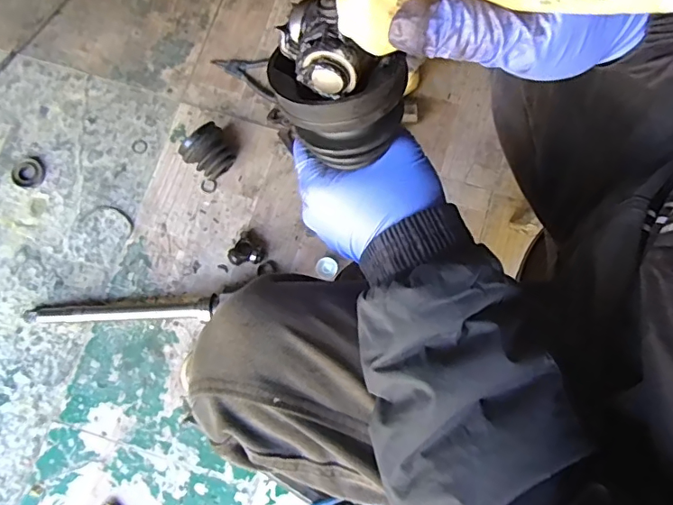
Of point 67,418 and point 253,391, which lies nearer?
point 253,391

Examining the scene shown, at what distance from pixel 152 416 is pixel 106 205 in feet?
1.301

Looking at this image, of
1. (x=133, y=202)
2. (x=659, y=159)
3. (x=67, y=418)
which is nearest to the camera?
(x=659, y=159)

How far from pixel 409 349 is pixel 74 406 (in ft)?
2.532

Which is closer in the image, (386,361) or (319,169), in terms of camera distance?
(386,361)

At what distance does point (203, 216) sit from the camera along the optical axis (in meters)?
0.925

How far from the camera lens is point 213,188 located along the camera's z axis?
0.935 m

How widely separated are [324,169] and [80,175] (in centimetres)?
78.6

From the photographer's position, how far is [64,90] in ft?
3.283

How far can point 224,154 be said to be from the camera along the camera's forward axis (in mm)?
902

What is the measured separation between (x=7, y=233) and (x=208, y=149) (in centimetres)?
40.9

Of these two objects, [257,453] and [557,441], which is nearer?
[557,441]

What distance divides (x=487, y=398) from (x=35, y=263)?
2.943 ft

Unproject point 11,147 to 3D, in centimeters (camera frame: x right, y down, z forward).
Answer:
(-62.0, -20.0, 96.4)

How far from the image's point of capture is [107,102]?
990 millimetres

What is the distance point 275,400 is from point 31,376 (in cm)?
73.5

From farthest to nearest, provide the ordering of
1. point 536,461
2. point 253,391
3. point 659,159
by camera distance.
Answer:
point 659,159 → point 253,391 → point 536,461

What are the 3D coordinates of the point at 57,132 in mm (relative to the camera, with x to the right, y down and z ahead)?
(-537, -232, 974)

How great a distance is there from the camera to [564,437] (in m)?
0.270

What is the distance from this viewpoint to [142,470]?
839 millimetres

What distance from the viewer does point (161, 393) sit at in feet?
2.823

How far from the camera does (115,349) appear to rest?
2.878 ft

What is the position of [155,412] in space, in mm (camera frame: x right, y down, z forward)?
(-305, 270, 854)
